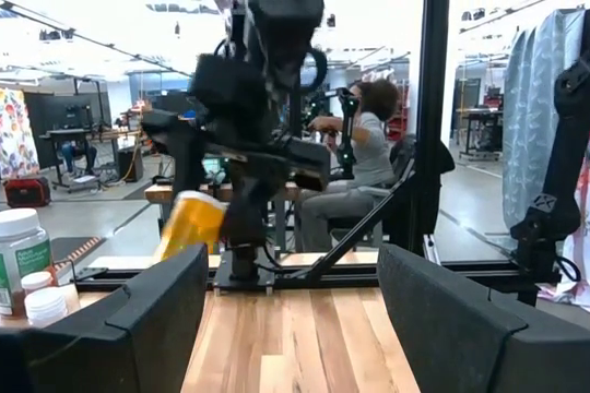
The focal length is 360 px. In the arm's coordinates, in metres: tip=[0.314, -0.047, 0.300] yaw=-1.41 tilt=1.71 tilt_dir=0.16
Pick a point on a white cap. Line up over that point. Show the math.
White cap: at (9, 223)
Going straight down, the gripper lands: below the image
Error right in the image ≈ -0.298 m
Error up in the image ≈ 0.266 m
Image right, in the arm's axes = (cos(yaw), sin(yaw)) = (cos(-1.41), sin(-1.41)) = (0.160, -0.987)
Image up, in the arm's axes = (-sin(yaw), cos(yaw)) = (0.987, 0.160)
Move = error right * image right + error up * image up = -0.298 * (0.160, -0.987) + 0.266 * (0.987, 0.160) = (0.215, 0.337) m
Target = tip + move = (0.314, -0.047) + (0.215, 0.337) = (0.529, 0.290) m
Length of the move = sqrt(0.215^2 + 0.337^2) = 0.400 m
Lined up before moving (within 0.02 m)? 0.400 >= 0.02, so no
